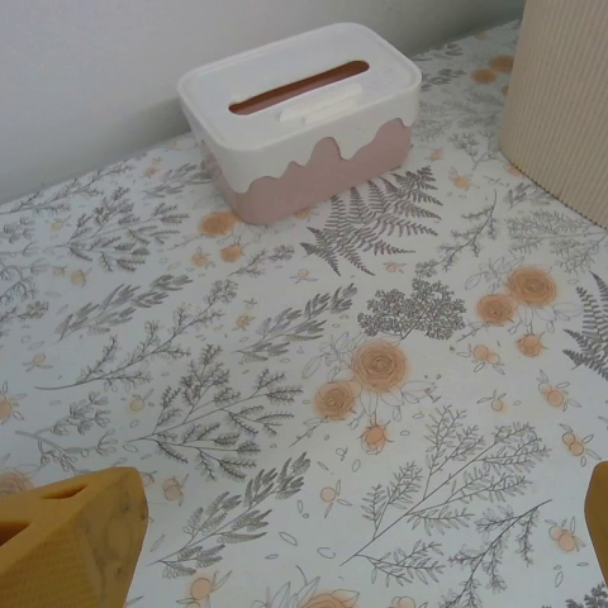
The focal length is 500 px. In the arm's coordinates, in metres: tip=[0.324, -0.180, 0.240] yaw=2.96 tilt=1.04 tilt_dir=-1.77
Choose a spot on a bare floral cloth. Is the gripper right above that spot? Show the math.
Bare floral cloth: pixel (375, 380)
Going straight down, the gripper lands at: (362, 594)
Offset right in the picture ~ 0.012 m
Offset up in the picture ~ 0.135 m
Picture right, in the arm's axes = (cos(yaw), sin(yaw)) = (cos(2.96), sin(2.96)) = (-0.984, 0.181)
Picture up, in the arm's axes = (-sin(yaw), cos(yaw)) = (-0.181, -0.984)
Move = offset right * picture right + offset up * picture up = 0.012 * (-0.984, 0.181) + 0.135 * (-0.181, -0.984) = (-0.036, -0.131) m
New position = tip + move = (0.324, -0.180) + (-0.036, -0.131) = (0.288, -0.311) m
Length of the move = sqrt((-0.036)**2 + (-0.131)**2) = 0.136 m
Lined up (within 0.02 m)? 0.136 >= 0.02, so no
